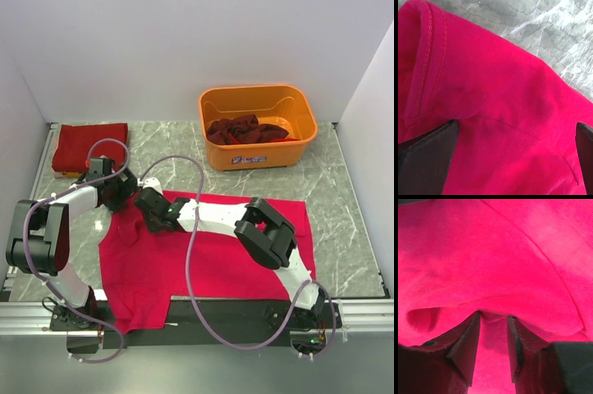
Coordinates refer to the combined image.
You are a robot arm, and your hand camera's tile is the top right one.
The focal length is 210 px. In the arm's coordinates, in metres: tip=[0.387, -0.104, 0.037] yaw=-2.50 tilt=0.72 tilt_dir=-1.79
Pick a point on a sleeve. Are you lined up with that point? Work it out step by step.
Sleeve: at (423, 62)
Where the gripper would land if it went straight down: (502, 115)
Offset right in the image ≈ -0.050 m
Offset up in the image ≈ 0.049 m
Image right, in the arm's axes = (cos(yaw), sin(yaw)) = (cos(-2.50), sin(-2.50)) = (-0.801, -0.598)
Image up, in the arm's axes = (-sin(yaw), cos(yaw)) = (0.598, -0.801)
Move = offset right × image right + offset up × image up = -0.050 × (-0.801, -0.598) + 0.049 × (0.598, -0.801) = (0.069, -0.009) m
Target = tip + move = (0.387, -0.104) + (0.069, -0.009) = (0.456, -0.113) m
Length of the move = √(0.069² + (-0.009)²) = 0.070 m
Lined up (within 0.02 m)? 0.070 ≥ 0.02, so no
